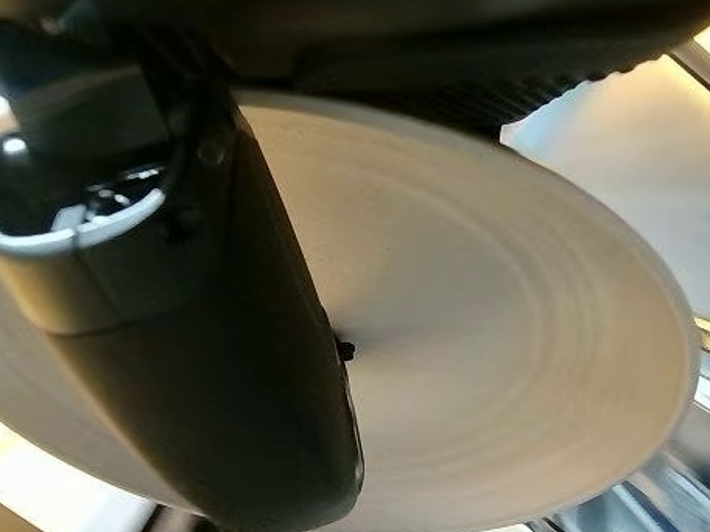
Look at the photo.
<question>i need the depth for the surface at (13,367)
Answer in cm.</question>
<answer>Approximately 14.5 centimeters.</answer>
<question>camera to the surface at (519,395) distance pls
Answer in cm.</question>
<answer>The depth is 14.9 centimeters.</answer>
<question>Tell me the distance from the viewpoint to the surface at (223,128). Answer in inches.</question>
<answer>2.0 inches.</answer>
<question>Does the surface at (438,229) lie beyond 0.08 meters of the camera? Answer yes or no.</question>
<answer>yes</answer>
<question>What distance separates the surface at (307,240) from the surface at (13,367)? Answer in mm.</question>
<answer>About 108 millimeters, straight-line.</answer>
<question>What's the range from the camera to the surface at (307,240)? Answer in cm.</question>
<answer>Maybe 11.7 centimeters.</answer>
